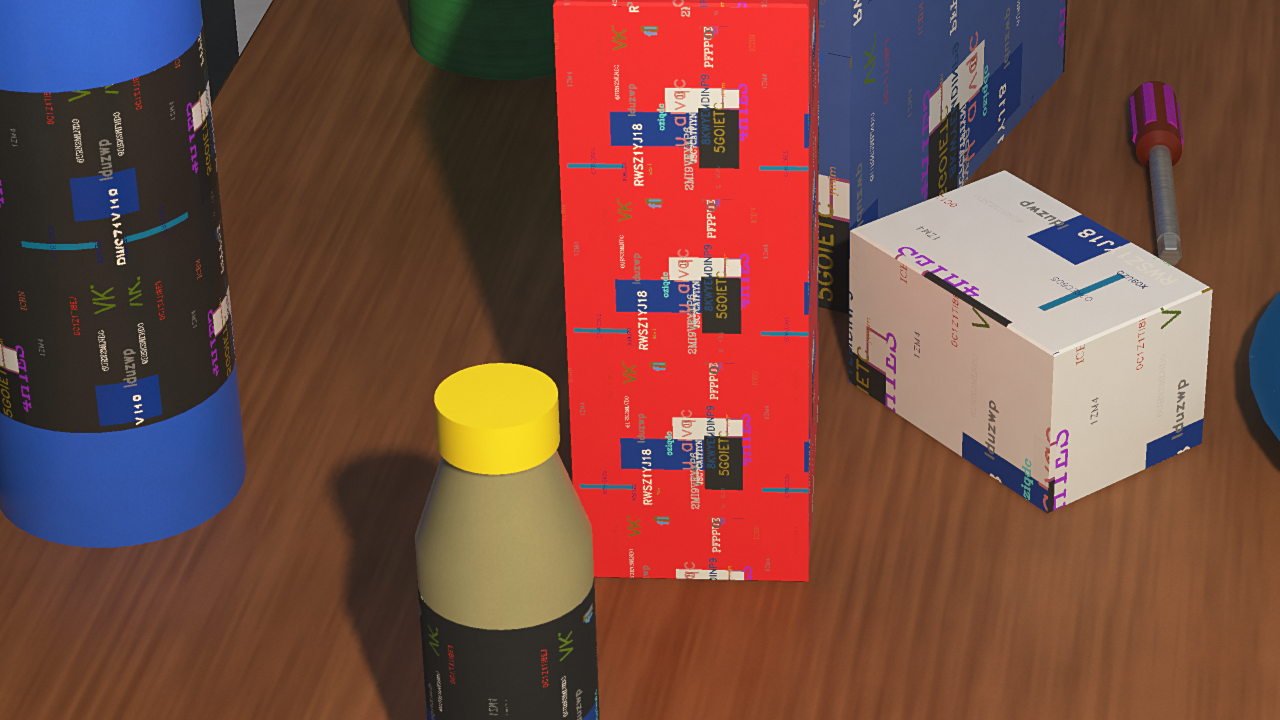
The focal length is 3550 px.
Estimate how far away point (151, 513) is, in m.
1.042
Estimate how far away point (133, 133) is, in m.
0.980
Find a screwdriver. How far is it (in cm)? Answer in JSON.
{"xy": [1160, 158], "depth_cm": 120.8}
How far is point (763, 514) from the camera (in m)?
1.009
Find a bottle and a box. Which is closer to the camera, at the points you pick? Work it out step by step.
Bottle: pixel (505, 558), depth ≈ 86.1 cm
Box: pixel (1028, 338), depth ≈ 102.7 cm
Comparison: 86.1 < 102.7
Answer: bottle
